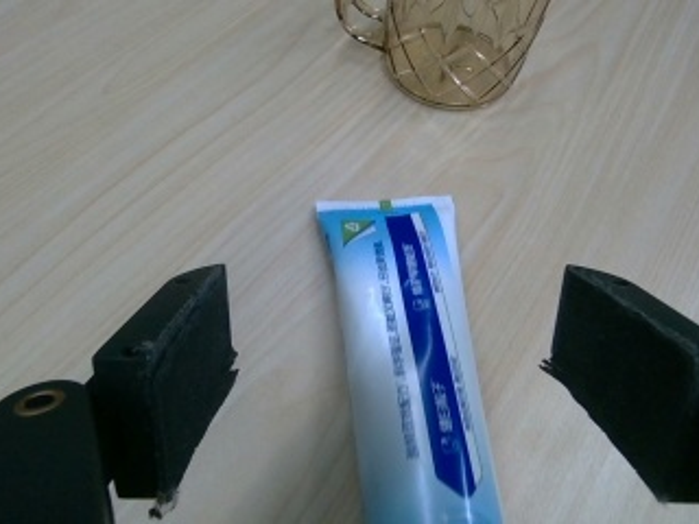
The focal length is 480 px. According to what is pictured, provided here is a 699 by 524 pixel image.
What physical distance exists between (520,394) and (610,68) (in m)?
0.196

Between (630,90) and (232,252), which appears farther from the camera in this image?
(630,90)

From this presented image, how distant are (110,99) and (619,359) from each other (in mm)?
247

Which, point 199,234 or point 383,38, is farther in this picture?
point 383,38

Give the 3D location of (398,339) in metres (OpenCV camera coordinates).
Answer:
(0.016, 0.026, 0.157)

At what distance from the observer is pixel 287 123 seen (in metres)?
0.231

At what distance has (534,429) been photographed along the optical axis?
6.56 inches

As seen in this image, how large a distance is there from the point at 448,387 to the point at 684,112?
21.2 centimetres

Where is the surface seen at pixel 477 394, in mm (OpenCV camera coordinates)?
(42, 43, 154)

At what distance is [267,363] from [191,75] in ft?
0.527

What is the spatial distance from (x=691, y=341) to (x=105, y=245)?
199mm

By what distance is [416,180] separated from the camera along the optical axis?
21.7cm

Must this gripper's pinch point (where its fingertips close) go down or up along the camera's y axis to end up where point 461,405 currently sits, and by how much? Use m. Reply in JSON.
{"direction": "down", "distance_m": 0.036}

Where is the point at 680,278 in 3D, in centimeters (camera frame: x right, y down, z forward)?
(13.9, 0.7, 19.7)

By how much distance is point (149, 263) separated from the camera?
0.193 metres

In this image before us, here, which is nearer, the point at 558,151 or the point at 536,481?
the point at 536,481

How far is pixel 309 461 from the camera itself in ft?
0.522

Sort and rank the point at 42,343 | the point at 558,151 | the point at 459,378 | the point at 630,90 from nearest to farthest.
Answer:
the point at 459,378
the point at 42,343
the point at 558,151
the point at 630,90

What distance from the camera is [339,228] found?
0.623ft

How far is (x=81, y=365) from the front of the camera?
0.173 m

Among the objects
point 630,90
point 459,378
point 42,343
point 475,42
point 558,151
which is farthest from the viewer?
point 630,90

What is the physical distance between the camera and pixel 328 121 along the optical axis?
0.233 meters

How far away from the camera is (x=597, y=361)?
8.5cm

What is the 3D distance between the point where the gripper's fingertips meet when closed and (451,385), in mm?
50

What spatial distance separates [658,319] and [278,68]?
0.738ft

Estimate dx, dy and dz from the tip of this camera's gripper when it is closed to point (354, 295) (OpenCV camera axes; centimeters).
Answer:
(-0.8, 0.5, 5.6)

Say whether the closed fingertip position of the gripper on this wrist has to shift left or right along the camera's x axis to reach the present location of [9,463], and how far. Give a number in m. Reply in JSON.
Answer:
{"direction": "left", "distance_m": 0.049}
